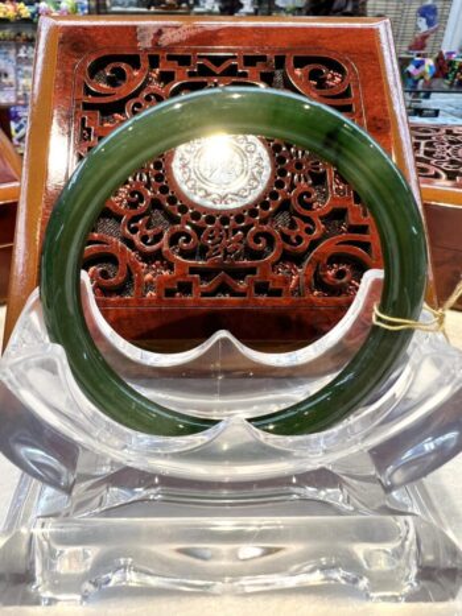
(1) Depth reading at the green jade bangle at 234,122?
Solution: The camera is 18.4 centimeters from the green jade bangle at 234,122.
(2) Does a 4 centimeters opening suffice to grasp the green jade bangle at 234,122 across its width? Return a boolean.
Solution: False
